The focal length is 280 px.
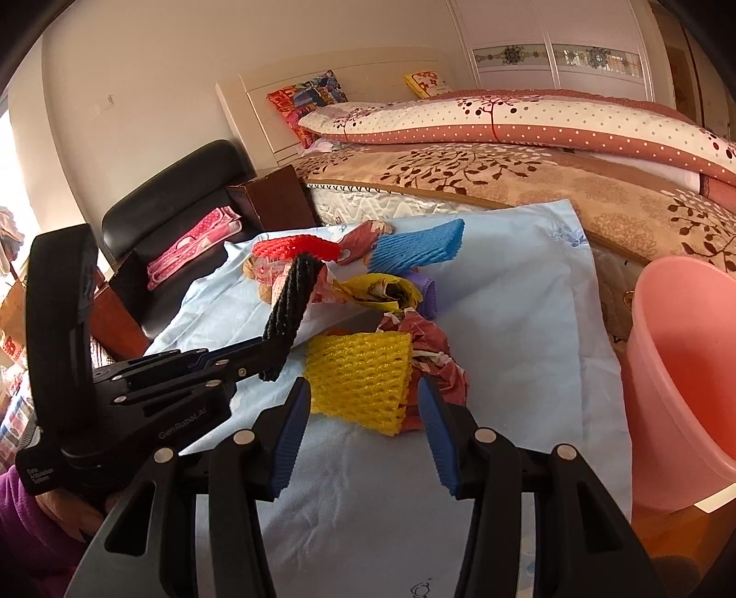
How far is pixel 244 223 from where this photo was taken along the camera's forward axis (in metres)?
1.048

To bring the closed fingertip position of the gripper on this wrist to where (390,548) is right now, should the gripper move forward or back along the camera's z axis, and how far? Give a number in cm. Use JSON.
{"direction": "back", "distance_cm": 1.8}

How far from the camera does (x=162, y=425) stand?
80 mm

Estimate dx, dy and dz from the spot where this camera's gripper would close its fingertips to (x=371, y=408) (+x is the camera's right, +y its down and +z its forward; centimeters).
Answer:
(0.2, 1.6, 2.0)

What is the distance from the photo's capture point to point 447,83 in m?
1.570

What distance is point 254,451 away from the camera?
7.0 centimetres

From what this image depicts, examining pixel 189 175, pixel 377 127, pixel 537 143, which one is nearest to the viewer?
pixel 537 143

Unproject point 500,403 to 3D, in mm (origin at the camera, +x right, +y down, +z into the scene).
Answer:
(84, 57, 158)

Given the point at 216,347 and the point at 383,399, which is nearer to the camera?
the point at 383,399

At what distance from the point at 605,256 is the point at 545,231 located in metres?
0.128

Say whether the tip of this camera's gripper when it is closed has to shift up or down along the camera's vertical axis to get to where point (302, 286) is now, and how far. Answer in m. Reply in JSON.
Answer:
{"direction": "up", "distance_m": 0.053}

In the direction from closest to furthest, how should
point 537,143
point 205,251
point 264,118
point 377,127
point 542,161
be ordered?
point 542,161 < point 537,143 < point 377,127 < point 205,251 < point 264,118

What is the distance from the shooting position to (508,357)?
0.587 feet

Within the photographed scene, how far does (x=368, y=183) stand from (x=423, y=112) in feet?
1.028

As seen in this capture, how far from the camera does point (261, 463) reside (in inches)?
2.64

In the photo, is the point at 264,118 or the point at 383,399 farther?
the point at 264,118

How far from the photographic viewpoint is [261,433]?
79 mm

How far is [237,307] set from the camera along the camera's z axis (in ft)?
1.124

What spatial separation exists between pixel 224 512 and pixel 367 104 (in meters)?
1.425

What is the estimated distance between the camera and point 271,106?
43.77 inches

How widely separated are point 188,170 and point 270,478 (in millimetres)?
1457

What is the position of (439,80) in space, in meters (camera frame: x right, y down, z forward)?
(0.524, -1.647, 1.463)

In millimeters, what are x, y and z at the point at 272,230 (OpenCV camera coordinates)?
(-312, -275, 887)

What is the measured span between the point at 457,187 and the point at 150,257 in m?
1.245

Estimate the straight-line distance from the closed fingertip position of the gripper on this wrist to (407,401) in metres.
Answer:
0.040

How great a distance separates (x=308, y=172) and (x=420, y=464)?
99.6cm

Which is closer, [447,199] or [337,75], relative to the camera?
[447,199]
